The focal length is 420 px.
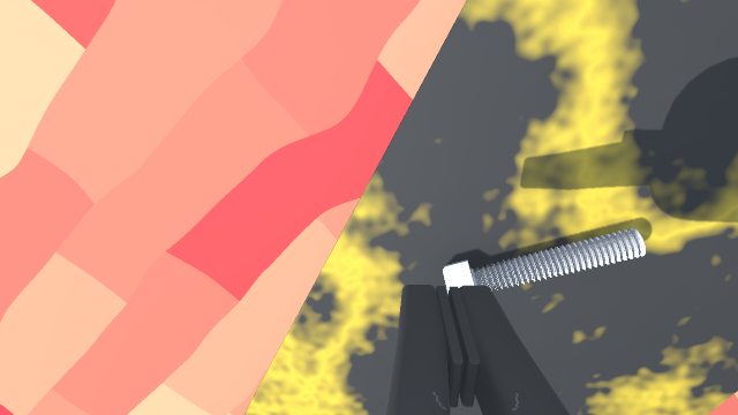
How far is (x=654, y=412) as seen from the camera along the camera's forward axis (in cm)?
21.5

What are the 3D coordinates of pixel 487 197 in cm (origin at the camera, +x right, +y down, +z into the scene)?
(4.8, -0.4, 17.2)

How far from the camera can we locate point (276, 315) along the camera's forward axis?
208 millimetres

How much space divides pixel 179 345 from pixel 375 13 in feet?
0.618

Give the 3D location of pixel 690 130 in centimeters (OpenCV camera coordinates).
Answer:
(11.8, -2.8, 15.5)

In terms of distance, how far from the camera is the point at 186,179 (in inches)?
7.10

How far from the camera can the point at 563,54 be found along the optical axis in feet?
0.484

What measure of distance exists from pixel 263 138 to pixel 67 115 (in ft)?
0.265

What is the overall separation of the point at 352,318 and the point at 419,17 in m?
0.135

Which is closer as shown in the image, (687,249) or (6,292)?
(687,249)

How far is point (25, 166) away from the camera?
0.600 ft

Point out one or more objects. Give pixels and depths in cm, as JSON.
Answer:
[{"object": "bolt", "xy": [550, 262], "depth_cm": 16.8}]

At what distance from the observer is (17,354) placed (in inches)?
9.16

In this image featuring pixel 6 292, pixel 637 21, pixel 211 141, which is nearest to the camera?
pixel 637 21

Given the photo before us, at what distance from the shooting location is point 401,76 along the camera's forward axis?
0.156 m

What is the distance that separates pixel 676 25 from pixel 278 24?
5.36 inches

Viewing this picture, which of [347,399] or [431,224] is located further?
[347,399]

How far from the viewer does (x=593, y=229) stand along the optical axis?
0.175 meters
